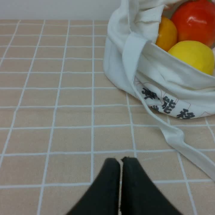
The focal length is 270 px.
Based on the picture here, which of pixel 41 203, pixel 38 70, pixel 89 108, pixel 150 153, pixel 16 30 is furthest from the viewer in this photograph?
pixel 16 30

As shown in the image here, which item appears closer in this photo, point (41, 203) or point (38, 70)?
point (41, 203)

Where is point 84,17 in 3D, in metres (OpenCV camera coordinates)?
(-0.046, -0.180, 0.545)

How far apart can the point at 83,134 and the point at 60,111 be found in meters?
0.048

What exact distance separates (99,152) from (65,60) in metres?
0.190

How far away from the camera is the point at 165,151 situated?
293 mm

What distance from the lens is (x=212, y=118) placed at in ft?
1.094

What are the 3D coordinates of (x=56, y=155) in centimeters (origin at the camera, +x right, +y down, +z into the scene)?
(-5.4, 5.1, 28.6)

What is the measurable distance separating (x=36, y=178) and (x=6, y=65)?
0.213 m

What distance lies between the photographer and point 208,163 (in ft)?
0.901

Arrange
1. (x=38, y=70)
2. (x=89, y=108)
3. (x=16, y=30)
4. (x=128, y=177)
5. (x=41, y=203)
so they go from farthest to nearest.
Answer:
(x=16, y=30)
(x=38, y=70)
(x=89, y=108)
(x=41, y=203)
(x=128, y=177)

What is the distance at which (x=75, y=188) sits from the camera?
25.7 cm

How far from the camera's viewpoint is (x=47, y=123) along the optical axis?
0.322 m

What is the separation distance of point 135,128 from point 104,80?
103 millimetres

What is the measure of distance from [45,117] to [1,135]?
0.052 meters

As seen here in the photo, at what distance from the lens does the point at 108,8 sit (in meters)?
0.537

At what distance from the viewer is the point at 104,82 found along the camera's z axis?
386 mm

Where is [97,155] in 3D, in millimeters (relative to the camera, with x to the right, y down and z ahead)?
(-10, 52, 286)

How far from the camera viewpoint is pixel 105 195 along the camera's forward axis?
83mm

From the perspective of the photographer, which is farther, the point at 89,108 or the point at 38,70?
the point at 38,70

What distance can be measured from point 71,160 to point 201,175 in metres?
0.133

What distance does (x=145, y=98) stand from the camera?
0.324 metres

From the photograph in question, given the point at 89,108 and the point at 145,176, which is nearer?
the point at 145,176
